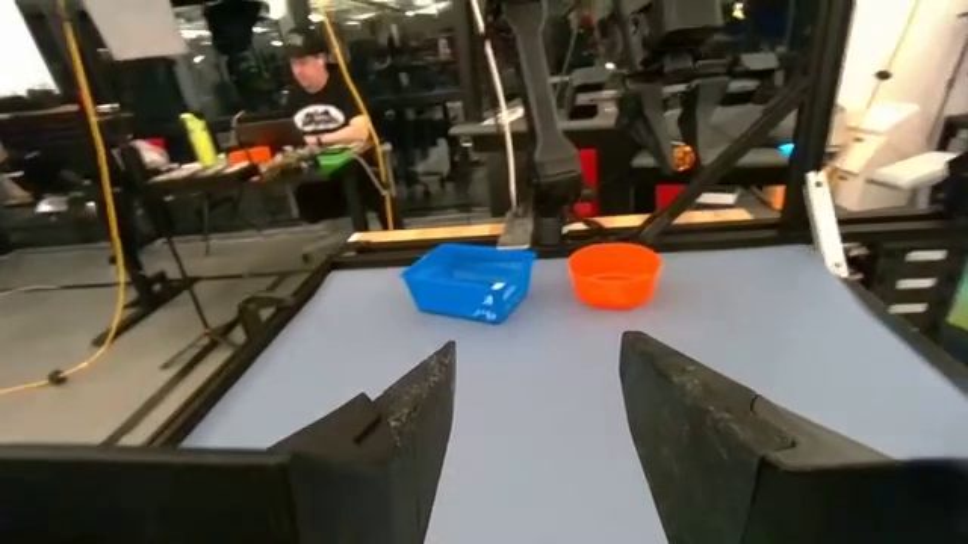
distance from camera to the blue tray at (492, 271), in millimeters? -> 698mm
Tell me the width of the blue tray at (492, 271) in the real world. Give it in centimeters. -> 17cm
